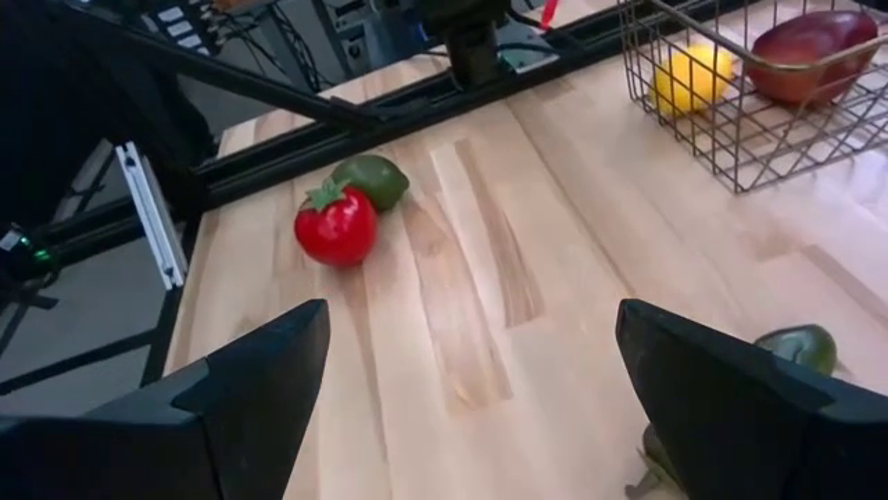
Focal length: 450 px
Edge to edge, how wide is the tomato located at <335, 227>? (in millimeters) A rough figure will do. Number only.
65
Find the distance between the tomato located at <335, 227> and the camera. (in millimeters) A rough figure will do. Number only.
362
